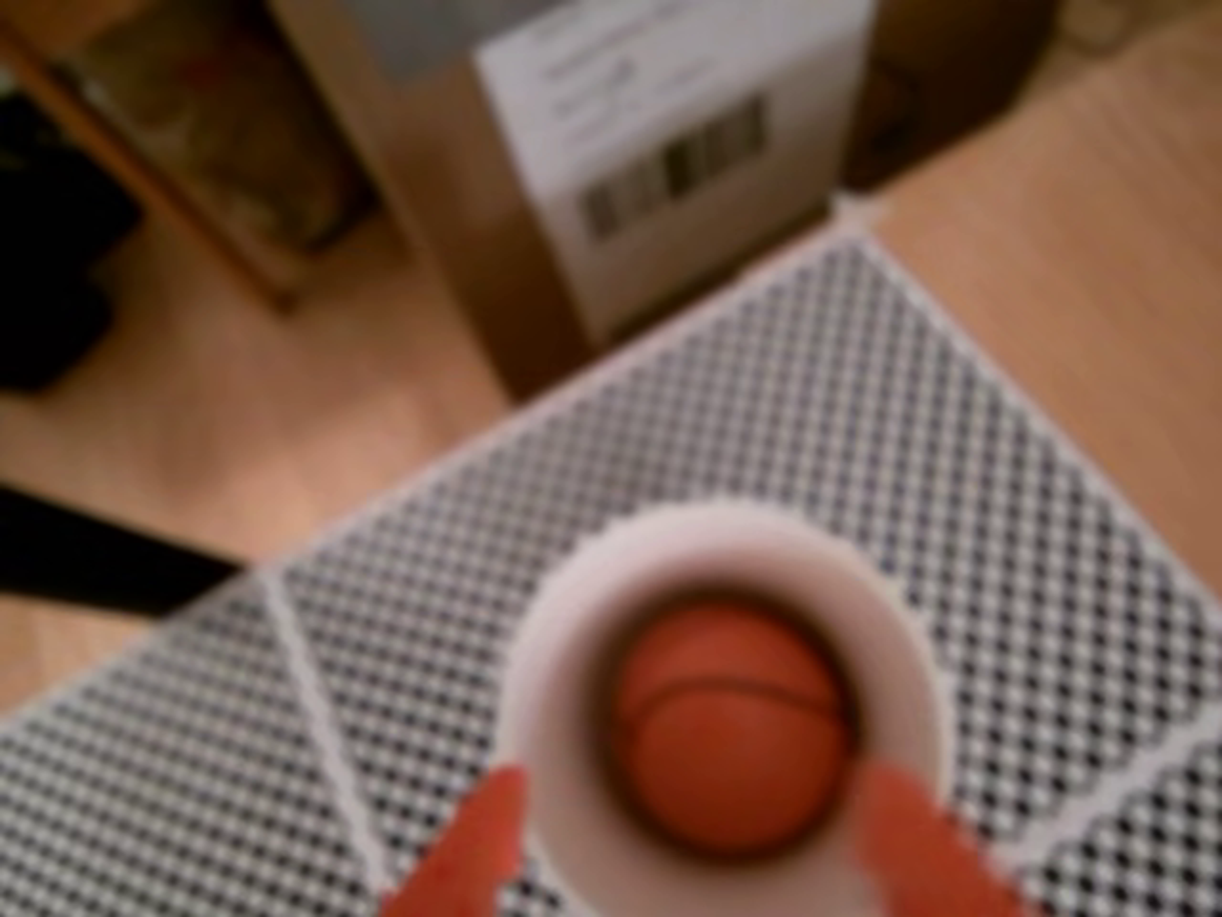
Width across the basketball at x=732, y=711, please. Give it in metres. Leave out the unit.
0.059
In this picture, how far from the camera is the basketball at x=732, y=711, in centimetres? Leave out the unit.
16.2
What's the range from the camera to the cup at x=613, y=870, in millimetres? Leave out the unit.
138
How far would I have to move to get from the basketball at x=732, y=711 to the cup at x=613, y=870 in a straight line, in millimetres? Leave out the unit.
45
